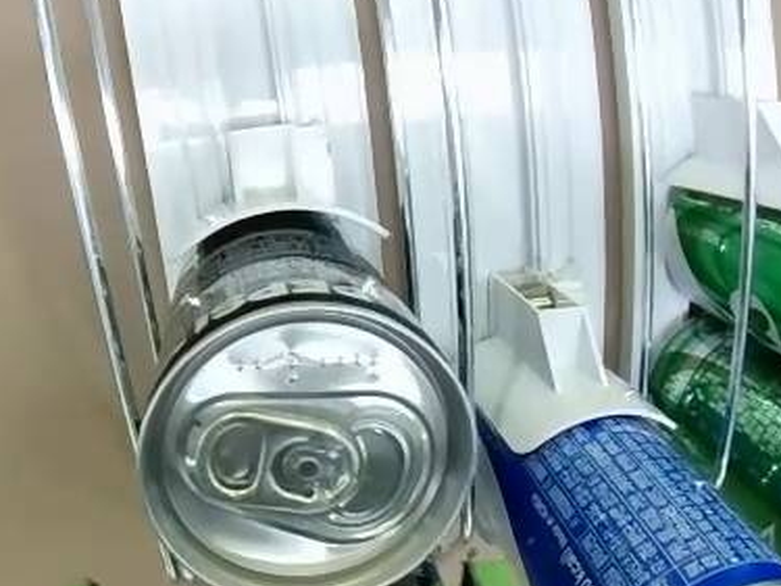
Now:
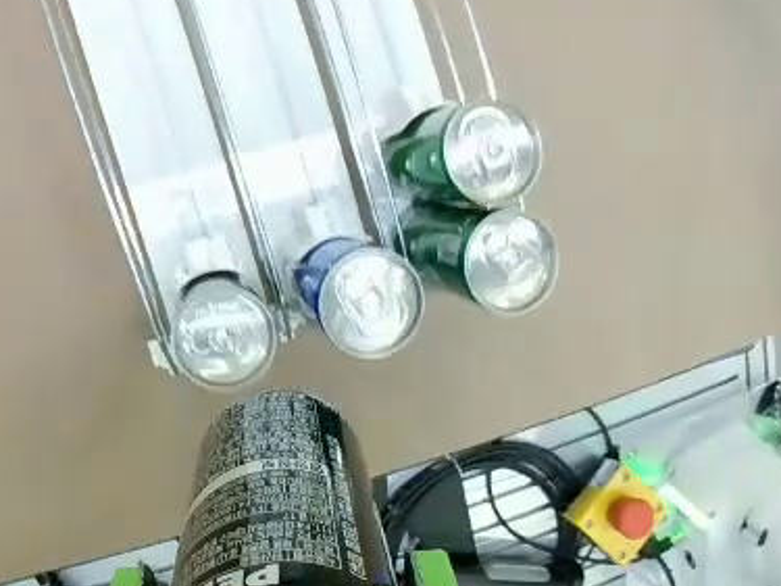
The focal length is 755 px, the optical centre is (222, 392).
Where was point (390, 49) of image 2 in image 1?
[716, 6]
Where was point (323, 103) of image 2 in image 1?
[589, 76]
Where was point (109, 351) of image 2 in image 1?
[77, 480]
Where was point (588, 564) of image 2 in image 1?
out of view
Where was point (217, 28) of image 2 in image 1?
out of view
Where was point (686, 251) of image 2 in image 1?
out of view
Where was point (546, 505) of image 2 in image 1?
out of view
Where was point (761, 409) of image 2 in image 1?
out of view
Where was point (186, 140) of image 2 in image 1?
[298, 93]
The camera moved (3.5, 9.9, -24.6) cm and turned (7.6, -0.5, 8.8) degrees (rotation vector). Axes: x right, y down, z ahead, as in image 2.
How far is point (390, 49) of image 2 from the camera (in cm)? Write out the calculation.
In image 1: (716, 6)
Lens distortion: too large to triangulate
Estimated depth: about 44.7 cm
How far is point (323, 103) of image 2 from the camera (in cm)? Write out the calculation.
In image 1: (589, 76)
Lens distortion: too large to triangulate
Estimated depth: about 45.5 cm
